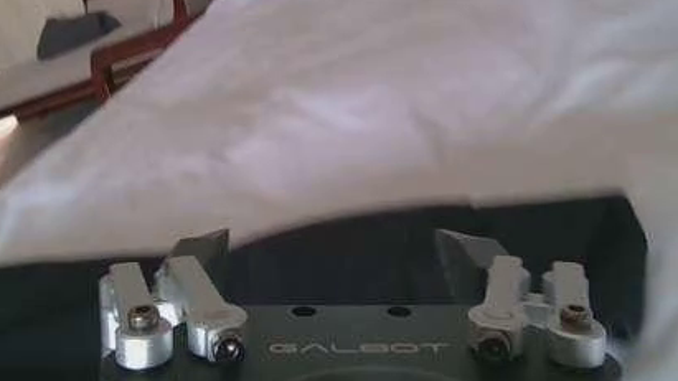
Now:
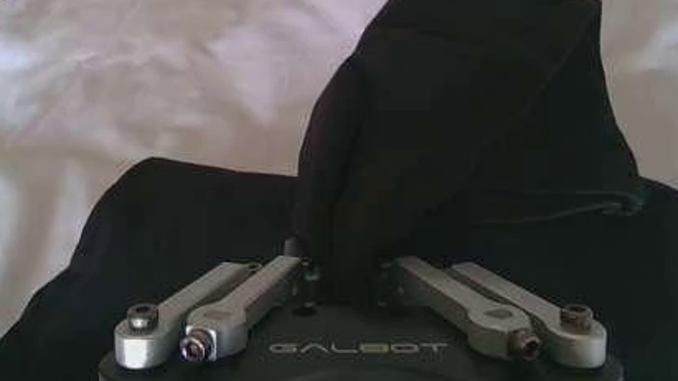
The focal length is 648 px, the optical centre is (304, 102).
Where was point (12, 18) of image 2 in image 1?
[52, 169]
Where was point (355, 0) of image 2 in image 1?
[340, 102]
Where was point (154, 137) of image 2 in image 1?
[191, 225]
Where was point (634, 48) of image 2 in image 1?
[558, 94]
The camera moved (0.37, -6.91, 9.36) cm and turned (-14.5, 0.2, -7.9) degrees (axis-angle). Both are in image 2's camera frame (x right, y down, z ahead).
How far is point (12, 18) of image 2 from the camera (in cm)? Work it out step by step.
Match in image 1: (52, 169)
Lens distortion: small
Corrected for the turn = (52, 169) rotated by (14.5, -0.2, 7.9) degrees = (51, -32)
Parallax in y = -32 - 18 = -50 px
Pixels from centre = -32 - 102 = -134 px
Depth = (focal length · move down - pixels from centre · move ahead) / parallax = (648 · (-6.91) - (-134) · 9.36) / (-50) = (-4477.68 - (-1254.24)) / (-50) = -3223.44 / (-50) = 64.5 cm
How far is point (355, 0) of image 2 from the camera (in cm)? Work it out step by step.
Match in image 1: (340, 102)
Lens distortion: small
Corrected for the turn = (340, 102) rotated by (14.5, -0.2, 7.9) degrees = (350, -60)
Parallax in y = -60 - 0 = -60 px
Pixels from centre = -60 - 102 = -162 px
Depth = (focal length · move down - pixels from centre · move ahead) / parallax = (648 · (-6.91) - (-162) · 9.36) / (-60) = (-4477.68 - (-1516.32)) / (-60) = -2961.36 / (-60) = 49.4 cm
